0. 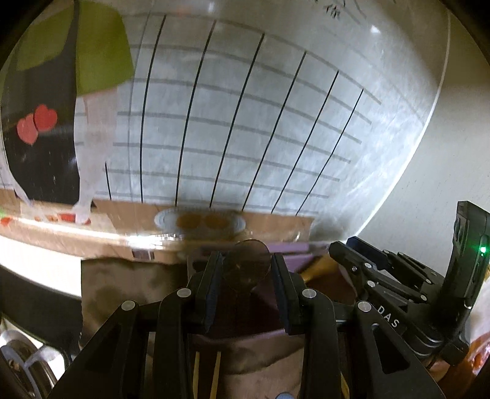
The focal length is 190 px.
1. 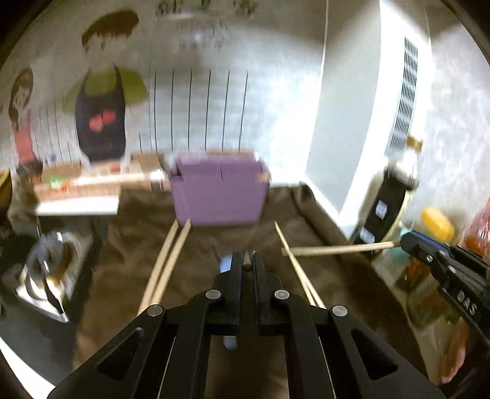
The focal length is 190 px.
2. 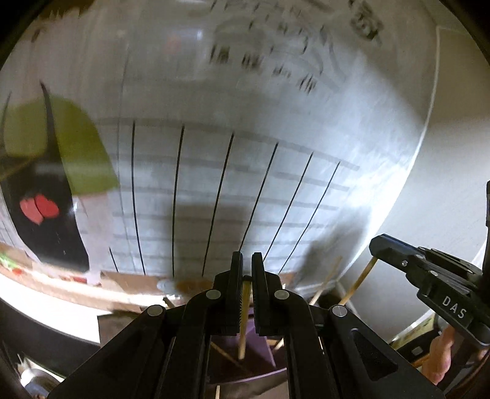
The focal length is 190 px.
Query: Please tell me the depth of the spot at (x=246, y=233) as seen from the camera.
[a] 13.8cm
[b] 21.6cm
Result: b
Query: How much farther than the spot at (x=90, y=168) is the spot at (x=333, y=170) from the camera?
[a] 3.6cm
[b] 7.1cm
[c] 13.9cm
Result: b
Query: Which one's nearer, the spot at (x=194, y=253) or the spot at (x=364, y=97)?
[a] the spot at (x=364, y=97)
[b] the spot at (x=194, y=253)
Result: a
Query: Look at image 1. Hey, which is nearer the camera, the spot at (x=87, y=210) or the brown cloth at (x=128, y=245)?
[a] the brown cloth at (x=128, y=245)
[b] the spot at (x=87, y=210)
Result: a
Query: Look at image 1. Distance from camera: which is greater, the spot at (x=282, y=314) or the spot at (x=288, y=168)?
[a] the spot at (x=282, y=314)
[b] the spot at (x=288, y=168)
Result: b
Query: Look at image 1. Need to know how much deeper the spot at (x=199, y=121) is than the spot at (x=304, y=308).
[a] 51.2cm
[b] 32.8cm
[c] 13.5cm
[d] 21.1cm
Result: b
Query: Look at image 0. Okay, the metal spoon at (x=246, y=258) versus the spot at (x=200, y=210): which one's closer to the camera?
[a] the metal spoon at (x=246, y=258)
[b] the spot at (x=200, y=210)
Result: a
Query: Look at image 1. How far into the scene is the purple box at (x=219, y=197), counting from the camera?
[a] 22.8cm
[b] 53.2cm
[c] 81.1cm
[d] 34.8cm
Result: d
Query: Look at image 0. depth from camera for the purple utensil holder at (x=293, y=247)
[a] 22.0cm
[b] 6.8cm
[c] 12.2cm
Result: a
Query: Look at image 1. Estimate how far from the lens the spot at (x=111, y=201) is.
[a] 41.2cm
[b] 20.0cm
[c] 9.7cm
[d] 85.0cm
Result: a
